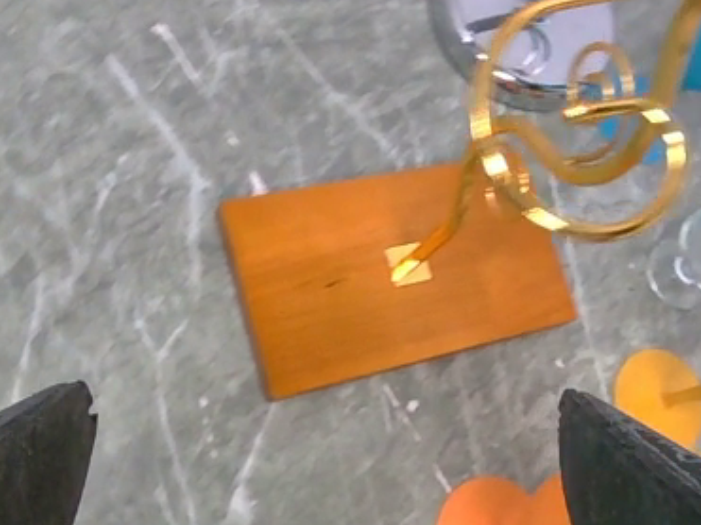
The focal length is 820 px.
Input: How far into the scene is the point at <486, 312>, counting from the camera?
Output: 51.5 centimeters
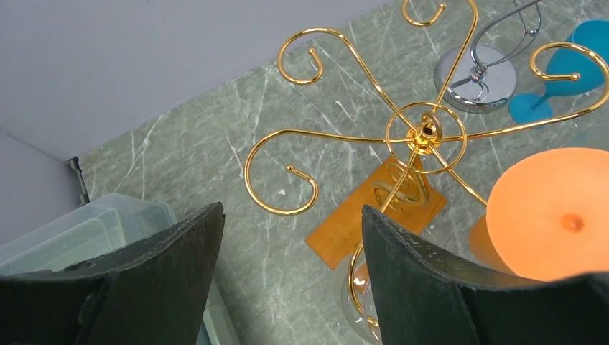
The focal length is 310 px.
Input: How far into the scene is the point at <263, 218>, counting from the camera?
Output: 53.8 centimeters
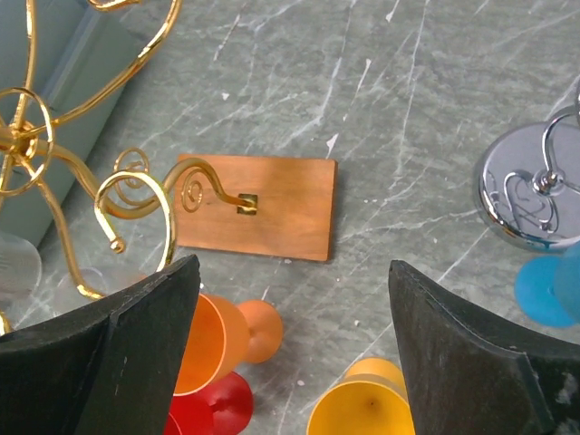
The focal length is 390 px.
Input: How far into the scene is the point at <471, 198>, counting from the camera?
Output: 44.6 centimeters
